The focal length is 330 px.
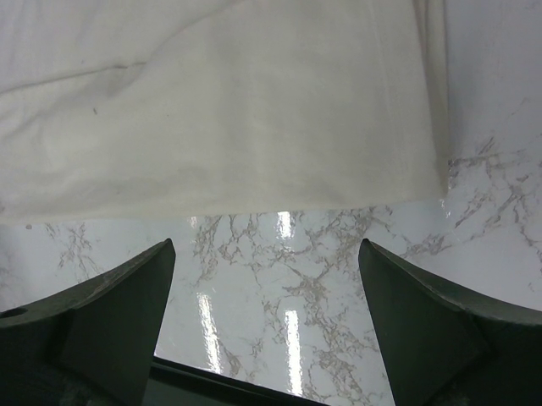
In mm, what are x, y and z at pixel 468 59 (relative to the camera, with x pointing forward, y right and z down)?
(167, 102, -74)

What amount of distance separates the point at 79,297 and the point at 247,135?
16.2 cm

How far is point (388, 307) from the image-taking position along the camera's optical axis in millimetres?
114

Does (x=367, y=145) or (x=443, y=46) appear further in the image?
(x=367, y=145)

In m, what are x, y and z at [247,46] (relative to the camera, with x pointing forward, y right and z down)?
(0.207, -0.014, -0.099)

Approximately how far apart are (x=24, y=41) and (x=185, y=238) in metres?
0.213

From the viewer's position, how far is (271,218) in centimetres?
24.2

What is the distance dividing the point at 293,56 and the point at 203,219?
13.9 centimetres

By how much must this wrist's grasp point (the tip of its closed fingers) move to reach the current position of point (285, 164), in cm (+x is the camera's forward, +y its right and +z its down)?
(7.5, 1.3, -4.7)

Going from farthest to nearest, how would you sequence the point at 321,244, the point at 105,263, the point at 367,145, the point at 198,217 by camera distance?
the point at 105,263
the point at 198,217
the point at 321,244
the point at 367,145

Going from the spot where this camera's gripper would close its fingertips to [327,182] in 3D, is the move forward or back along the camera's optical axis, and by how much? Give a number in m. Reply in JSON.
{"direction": "forward", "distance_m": 0.068}

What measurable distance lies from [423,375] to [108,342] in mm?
86

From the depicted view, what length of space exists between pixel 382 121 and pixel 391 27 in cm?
4.9

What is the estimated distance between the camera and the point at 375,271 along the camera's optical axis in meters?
0.128

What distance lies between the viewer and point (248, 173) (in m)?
0.236

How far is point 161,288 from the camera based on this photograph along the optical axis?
0.435ft

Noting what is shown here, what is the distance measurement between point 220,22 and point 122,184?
0.158 metres

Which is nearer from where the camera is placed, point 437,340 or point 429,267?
point 437,340

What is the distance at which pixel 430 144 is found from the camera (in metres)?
0.187

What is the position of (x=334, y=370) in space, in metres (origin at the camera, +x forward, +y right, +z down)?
(0.268, 0.053, 0.136)

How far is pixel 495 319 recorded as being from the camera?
64 millimetres

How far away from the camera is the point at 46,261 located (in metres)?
0.370

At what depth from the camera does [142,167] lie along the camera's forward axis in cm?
27.0

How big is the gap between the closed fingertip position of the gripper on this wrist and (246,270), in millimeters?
123

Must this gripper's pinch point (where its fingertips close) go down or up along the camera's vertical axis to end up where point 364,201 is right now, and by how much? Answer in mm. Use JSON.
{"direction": "up", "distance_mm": 22}

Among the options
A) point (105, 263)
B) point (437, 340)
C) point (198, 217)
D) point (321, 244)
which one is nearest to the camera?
point (437, 340)

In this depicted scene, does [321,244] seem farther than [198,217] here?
No
